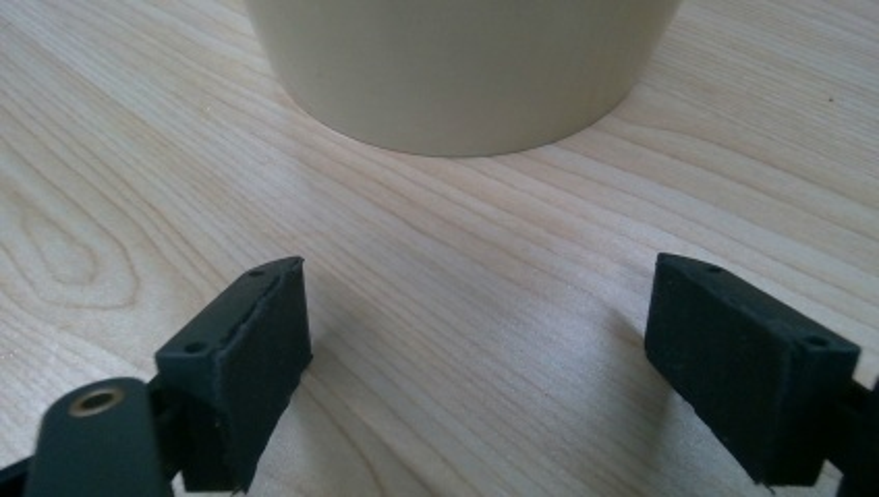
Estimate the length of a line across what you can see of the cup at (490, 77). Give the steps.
True span ≈ 10.4 cm
Opposite edges: (278, 77), (635, 77)
Span in the image = 635 − 278 = 357 px
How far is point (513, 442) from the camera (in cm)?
9.3
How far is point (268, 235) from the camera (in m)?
0.117
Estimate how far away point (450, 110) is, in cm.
11.3
